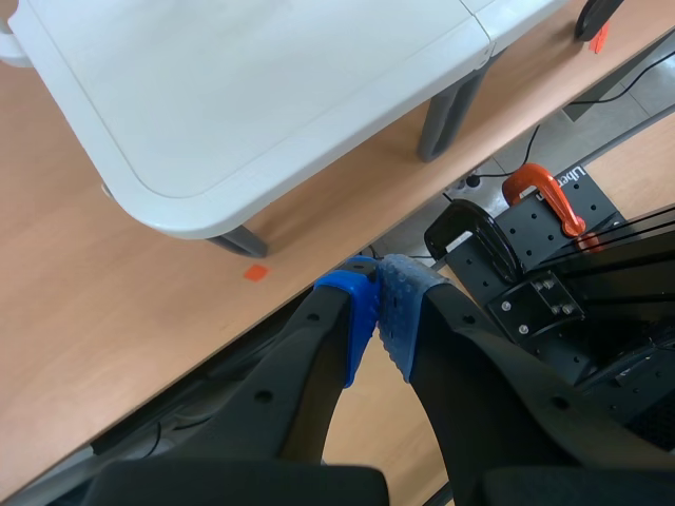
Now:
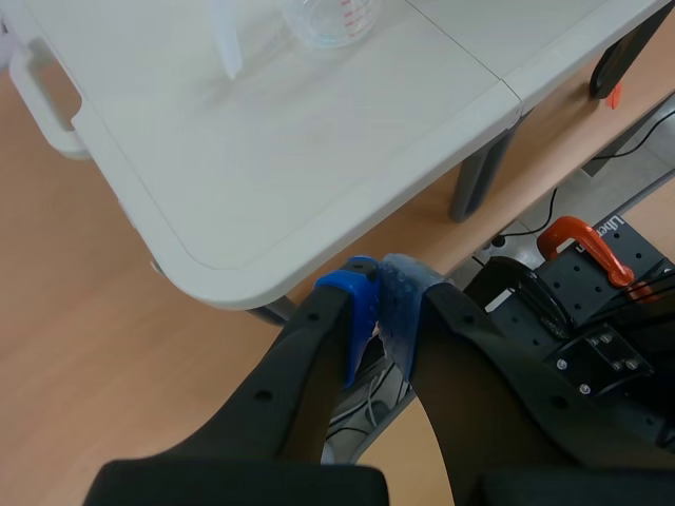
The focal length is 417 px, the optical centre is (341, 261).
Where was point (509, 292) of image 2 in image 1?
[467, 235]
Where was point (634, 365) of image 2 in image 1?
[569, 310]
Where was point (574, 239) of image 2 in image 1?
[535, 187]
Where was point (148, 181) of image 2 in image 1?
[96, 100]
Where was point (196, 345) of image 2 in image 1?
[159, 269]
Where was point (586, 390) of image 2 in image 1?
[525, 330]
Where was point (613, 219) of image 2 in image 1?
[575, 170]
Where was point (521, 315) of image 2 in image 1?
[475, 258]
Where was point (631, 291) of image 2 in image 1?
[580, 241]
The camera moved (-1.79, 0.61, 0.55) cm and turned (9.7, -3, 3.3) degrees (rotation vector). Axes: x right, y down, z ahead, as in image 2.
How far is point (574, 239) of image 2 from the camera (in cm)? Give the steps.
In image 1: (535, 187)
Lens distortion: small
Corrected for the turn = (535, 187) rotated by (-9.7, 3, -3.3) degrees = (556, 246)
Disparity in x = 556 - 574 = -18 px
Pixels from centre = 556 - 341 = 215 px
Depth = (focal length * move right - pixels from centre * move ahead) / disparity = (417 * (-1.79) - 215 * 0.55) / (-18) = (-746.43 - 118.25) / (-18) = -864.68 / (-18) = 48.0 cm
